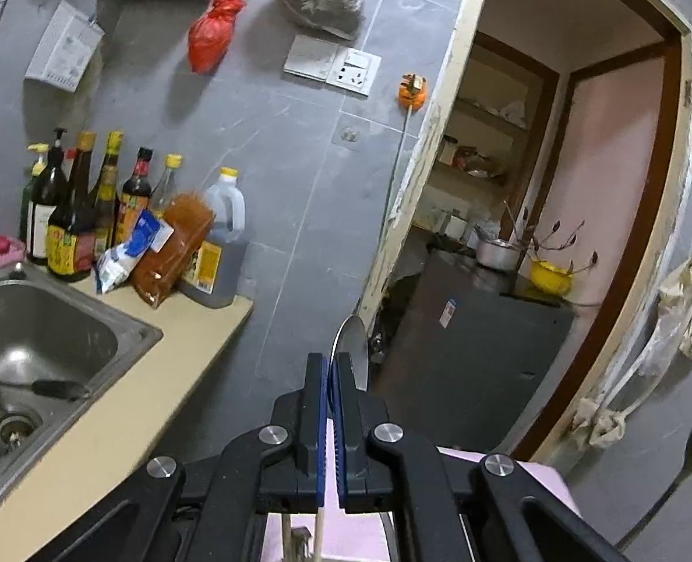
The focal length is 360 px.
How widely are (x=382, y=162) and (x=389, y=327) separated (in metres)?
1.24

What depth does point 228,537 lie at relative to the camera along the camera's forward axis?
0.162 feet

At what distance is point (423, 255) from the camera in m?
1.99

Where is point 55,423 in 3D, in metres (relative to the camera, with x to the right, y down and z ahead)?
(-0.305, 0.156, 0.265)

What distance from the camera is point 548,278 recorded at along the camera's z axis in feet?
4.06

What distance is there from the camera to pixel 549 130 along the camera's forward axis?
1678 mm

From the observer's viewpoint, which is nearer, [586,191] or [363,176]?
[363,176]

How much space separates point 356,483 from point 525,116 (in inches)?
87.92

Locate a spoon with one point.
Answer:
(353, 346)

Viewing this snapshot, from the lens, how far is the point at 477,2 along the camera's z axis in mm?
550

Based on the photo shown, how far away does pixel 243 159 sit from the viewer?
2.147 ft

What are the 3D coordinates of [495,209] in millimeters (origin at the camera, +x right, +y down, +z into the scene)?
(888, -417, 1968)

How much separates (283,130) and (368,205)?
0.22 m

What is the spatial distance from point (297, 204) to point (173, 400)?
1.415 ft

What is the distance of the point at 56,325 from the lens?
0.46 meters

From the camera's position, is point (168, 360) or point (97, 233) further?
point (97, 233)

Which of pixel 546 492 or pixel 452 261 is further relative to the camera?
pixel 452 261

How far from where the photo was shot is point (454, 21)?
561 millimetres
